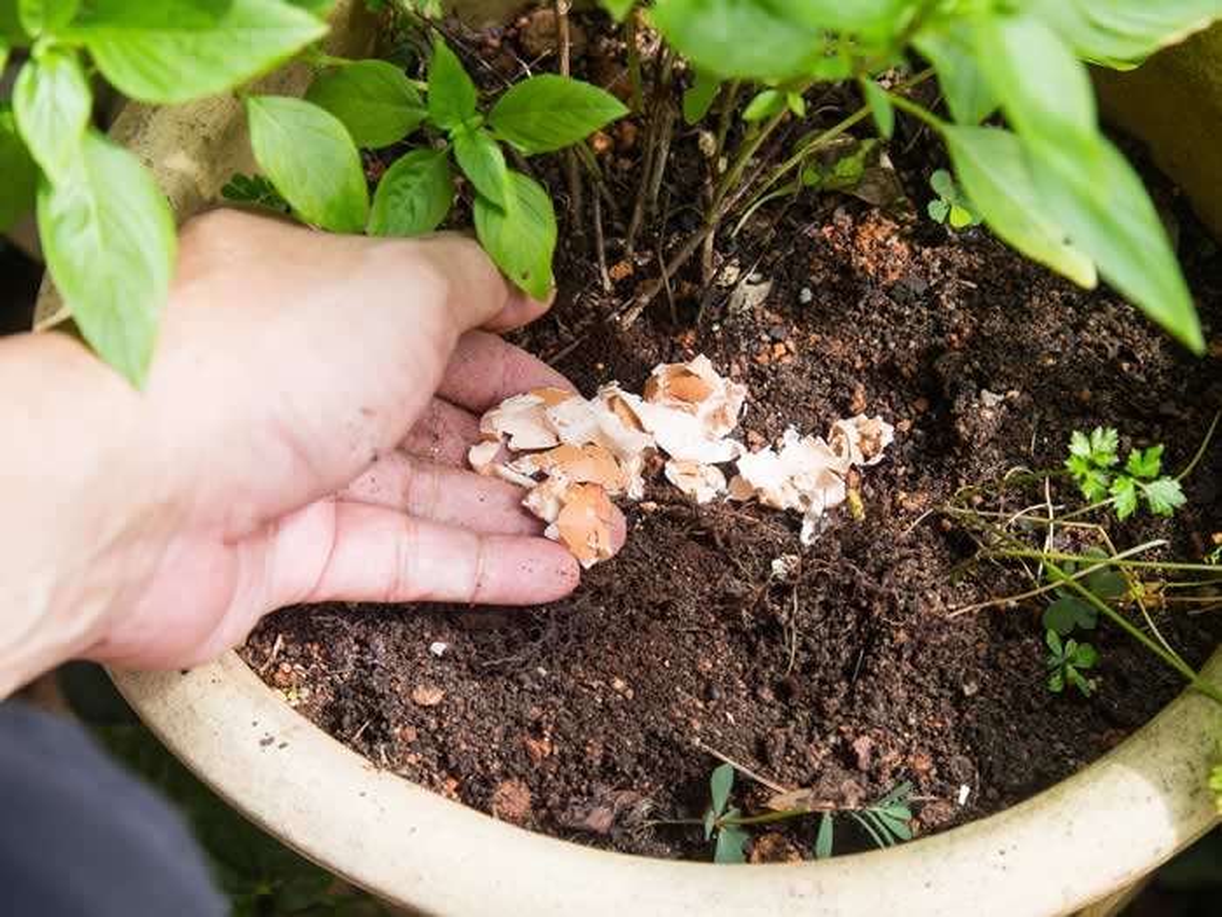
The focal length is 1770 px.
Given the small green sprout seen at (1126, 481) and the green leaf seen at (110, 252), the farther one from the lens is the small green sprout.
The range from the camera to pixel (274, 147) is 36 cm.
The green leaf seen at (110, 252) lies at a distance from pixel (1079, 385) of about 24 cm.
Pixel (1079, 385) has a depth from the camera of 44 cm.
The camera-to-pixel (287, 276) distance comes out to 38 cm.
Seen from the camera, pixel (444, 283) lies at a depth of 40 cm.
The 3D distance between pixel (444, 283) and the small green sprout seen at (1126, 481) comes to 16 cm.
